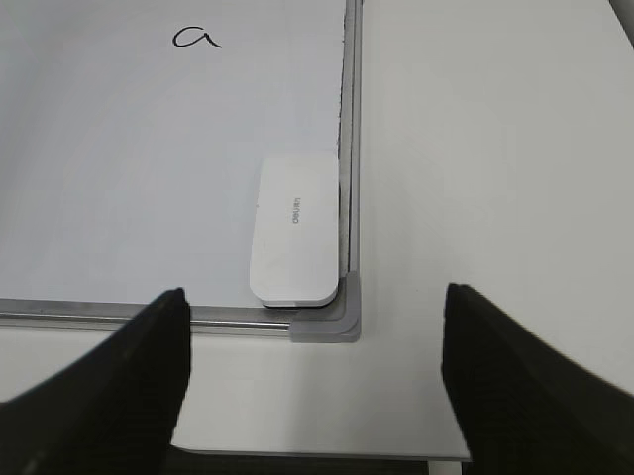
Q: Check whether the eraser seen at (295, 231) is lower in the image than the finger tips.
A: No.
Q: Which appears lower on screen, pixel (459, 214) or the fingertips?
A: The fingertips.
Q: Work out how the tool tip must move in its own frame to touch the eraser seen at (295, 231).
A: Left 0.010 m, then down 0.079 m, then forward 0.215 m.
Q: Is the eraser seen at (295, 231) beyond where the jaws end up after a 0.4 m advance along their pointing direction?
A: No.
